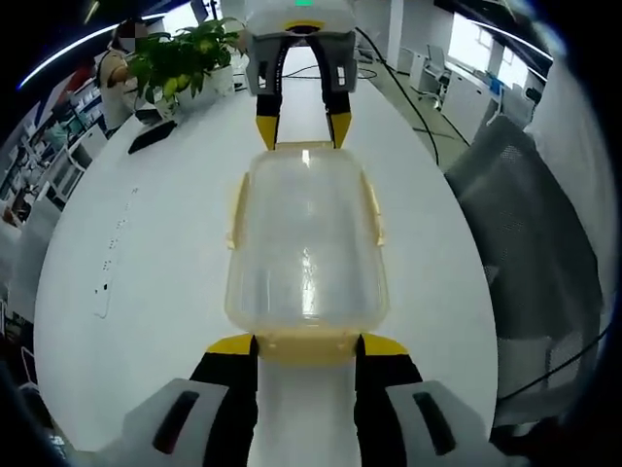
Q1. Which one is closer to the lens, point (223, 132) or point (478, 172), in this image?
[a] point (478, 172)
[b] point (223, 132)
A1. [a]

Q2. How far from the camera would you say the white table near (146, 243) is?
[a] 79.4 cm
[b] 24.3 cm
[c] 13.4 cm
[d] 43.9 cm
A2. [b]

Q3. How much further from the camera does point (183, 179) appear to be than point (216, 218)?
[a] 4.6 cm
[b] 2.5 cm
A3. [a]

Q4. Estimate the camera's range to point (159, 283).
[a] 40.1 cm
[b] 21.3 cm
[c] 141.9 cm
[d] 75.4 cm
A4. [b]

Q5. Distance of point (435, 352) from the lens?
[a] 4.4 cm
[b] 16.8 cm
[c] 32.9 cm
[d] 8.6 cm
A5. [b]

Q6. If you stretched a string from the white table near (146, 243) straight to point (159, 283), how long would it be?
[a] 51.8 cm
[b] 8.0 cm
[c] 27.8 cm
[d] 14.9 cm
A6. [b]

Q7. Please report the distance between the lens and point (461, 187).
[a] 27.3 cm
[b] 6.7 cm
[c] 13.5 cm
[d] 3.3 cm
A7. [a]

